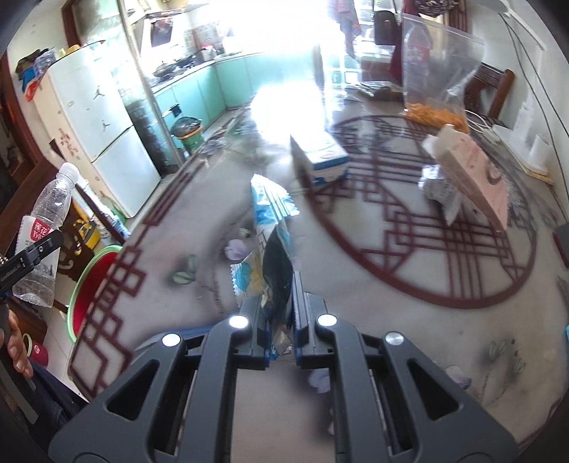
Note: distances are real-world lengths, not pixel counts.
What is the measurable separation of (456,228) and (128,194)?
1889 mm

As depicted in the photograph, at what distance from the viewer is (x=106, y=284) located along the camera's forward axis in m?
0.228

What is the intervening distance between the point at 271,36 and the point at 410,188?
2.811 metres

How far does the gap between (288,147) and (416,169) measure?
0.707 ft

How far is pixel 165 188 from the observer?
0.344 metres

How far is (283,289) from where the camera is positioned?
0.092 metres

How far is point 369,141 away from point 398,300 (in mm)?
281

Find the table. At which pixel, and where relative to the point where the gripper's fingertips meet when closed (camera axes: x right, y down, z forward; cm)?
[391, 284], offset (10.2, 2.2, 5.6)

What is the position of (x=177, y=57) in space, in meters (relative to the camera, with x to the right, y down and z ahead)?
(-1.413, -2.213, 2.030)

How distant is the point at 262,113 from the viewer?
487 millimetres

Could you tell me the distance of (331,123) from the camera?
0.405 metres

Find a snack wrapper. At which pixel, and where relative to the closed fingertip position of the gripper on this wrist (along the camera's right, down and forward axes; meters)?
[270,249], offset (-0.006, -0.026, -0.041)

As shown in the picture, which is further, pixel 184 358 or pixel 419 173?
pixel 419 173

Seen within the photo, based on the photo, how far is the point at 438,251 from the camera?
0.643 feet

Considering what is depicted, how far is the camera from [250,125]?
44.8 cm

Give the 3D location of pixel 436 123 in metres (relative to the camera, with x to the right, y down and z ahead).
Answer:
(0.330, -0.215, 0.349)

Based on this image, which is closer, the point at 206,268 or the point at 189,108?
the point at 206,268

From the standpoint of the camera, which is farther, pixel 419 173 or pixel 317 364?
pixel 419 173

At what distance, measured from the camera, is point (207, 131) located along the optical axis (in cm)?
227.3
